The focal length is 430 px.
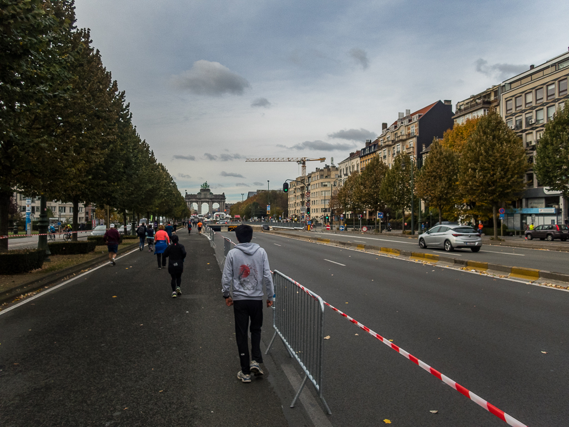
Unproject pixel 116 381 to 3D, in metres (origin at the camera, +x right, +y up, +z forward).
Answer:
(-1.88, -1.88, 4.82)

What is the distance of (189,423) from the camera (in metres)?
3.80

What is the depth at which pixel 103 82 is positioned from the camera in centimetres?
2377

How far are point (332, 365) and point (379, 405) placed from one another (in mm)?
1187

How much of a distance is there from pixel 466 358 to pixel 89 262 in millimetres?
16203

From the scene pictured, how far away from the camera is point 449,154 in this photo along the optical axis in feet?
157

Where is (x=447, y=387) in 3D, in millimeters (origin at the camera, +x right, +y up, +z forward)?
(1736, -1854, 4582)

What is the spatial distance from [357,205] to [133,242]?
139 feet

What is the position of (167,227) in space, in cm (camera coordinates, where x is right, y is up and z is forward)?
(-454, -54, 1678)

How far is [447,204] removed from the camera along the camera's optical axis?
49.1 metres

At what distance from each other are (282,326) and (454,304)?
4.53 meters

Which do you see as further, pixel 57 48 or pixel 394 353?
pixel 57 48

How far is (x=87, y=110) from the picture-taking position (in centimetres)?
1603

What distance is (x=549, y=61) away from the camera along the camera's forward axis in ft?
150

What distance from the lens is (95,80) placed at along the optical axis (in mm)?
21281

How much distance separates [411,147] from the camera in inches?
3063

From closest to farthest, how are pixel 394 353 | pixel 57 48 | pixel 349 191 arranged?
pixel 394 353
pixel 57 48
pixel 349 191

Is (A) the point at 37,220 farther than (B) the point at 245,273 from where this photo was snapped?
Yes

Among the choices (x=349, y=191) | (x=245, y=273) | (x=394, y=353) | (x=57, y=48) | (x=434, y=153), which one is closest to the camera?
(x=245, y=273)

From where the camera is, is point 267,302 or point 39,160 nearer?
point 267,302

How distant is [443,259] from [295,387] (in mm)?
14312

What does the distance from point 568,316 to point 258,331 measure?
235 inches

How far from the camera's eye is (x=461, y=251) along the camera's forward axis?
23.3 metres
